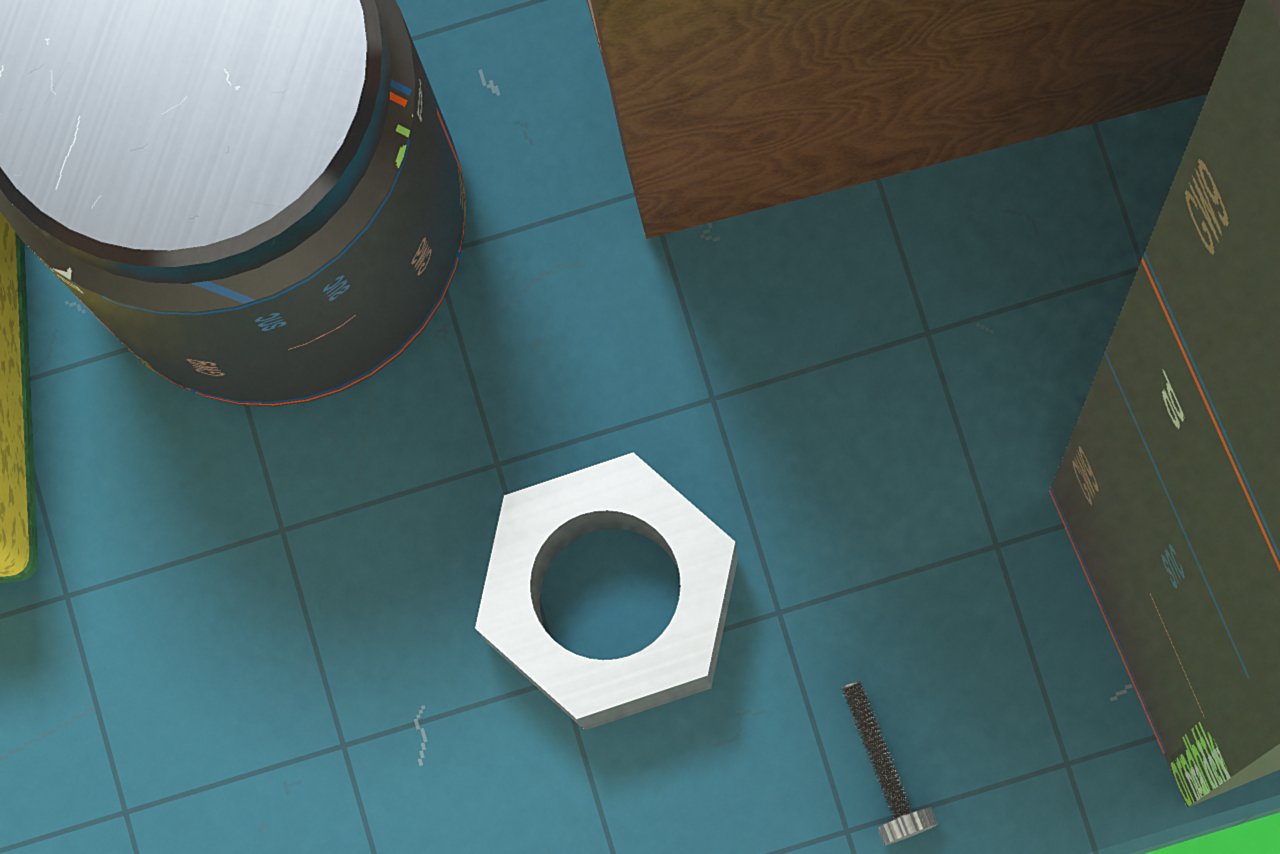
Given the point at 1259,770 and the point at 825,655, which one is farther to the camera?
the point at 825,655

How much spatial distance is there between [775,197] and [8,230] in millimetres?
130

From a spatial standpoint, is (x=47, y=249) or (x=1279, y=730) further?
(x=47, y=249)

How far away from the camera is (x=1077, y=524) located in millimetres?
572

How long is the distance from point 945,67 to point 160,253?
0.127m

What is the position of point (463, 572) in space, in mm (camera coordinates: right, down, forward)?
(-30, 25, 593)

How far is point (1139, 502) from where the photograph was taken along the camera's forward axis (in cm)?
49.7

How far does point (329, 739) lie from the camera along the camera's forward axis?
589 millimetres

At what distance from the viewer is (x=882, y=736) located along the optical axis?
1.918ft

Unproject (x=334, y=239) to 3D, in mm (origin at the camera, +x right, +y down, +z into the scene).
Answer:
(-45, -28, 518)

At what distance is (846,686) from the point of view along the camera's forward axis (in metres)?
0.580

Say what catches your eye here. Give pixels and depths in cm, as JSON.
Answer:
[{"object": "nut", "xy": [574, 516], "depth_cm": 57.3}]

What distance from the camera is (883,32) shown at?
0.515 metres

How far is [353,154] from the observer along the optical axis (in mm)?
503

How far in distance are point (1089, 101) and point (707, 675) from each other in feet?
0.378

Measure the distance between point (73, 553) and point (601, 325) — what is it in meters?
0.098

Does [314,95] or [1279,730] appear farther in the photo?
[314,95]

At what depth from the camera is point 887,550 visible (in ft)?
1.936
